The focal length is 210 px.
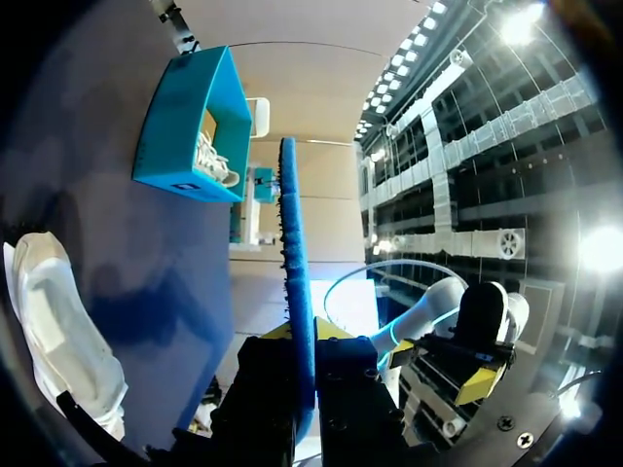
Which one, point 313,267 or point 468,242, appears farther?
point 468,242

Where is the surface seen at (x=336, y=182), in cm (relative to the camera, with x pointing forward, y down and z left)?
(252.6, -70.8, -33.9)

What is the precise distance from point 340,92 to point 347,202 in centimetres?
133.9

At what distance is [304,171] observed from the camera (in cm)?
250.4

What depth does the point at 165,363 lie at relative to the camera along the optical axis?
0.327 m

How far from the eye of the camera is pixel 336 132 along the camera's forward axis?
8.335 feet

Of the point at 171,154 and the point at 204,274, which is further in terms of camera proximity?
the point at 204,274

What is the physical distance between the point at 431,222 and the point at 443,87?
3.638m

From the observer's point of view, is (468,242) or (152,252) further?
(468,242)

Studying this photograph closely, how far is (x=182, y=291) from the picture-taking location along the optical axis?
1.537 ft

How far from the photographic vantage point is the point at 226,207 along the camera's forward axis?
33.54 inches

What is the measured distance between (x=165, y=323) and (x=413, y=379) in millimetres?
6080

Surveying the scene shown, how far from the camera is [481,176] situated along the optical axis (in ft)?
10.403

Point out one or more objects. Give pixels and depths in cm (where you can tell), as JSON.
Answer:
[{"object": "insole", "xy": [294, 293], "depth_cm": 6.9}, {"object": "shoe", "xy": [57, 331]}]

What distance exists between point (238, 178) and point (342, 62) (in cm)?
179.2

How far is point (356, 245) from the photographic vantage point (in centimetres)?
236.5

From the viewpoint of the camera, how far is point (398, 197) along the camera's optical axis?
5870 millimetres

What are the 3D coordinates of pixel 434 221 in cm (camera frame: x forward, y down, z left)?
(452.0, -43.1, -316.8)
